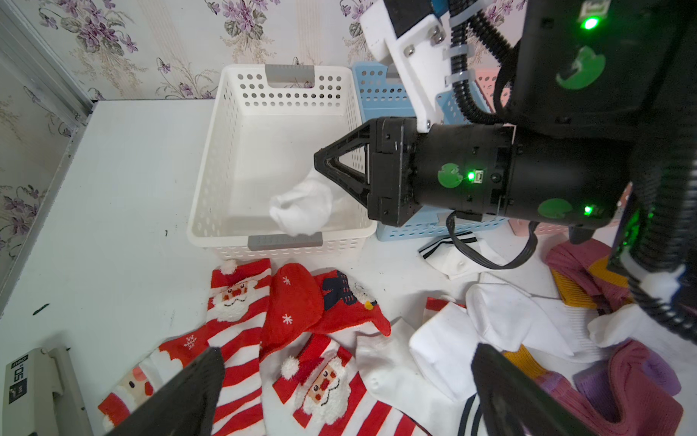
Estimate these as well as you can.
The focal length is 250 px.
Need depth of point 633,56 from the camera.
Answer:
9.3 cm
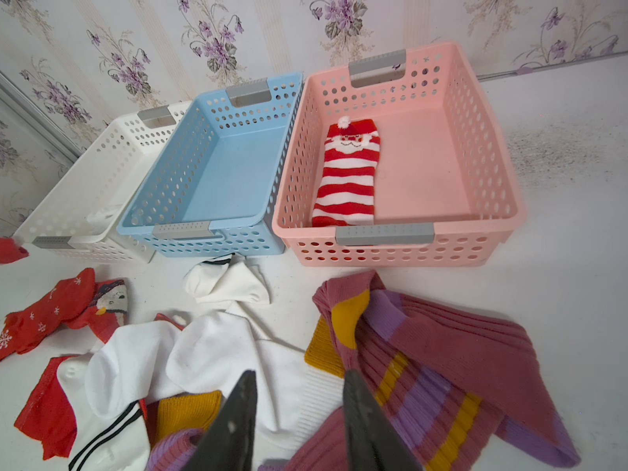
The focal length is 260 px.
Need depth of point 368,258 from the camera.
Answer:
28.5 cm
